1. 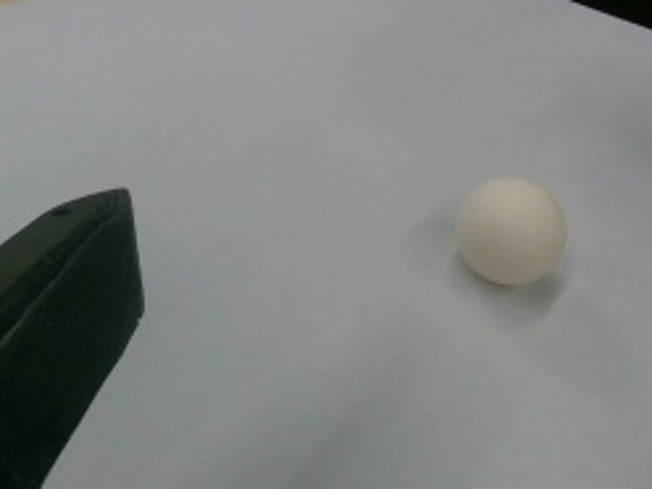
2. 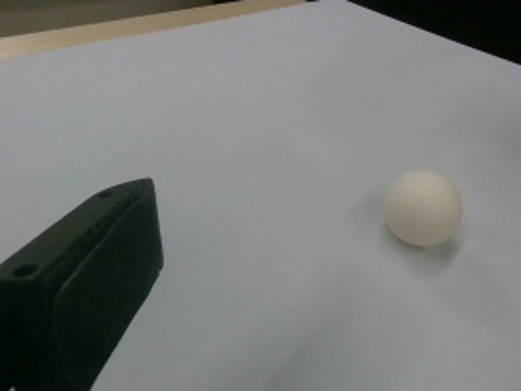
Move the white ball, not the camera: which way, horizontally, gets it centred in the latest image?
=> left
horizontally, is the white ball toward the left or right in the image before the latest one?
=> right
